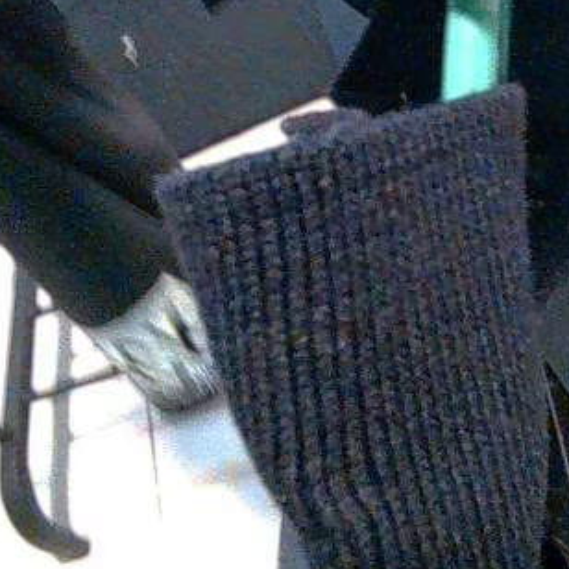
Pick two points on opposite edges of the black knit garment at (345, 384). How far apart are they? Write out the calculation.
Real span ≈ 2.7 cm
Opposite edges: (229, 393), (540, 371)
Span in the image = sqrt((540 - 229)^2 + (393 - 371)^2) = 312 px
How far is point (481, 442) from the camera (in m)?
0.061
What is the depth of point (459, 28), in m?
0.076
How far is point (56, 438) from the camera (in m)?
0.943
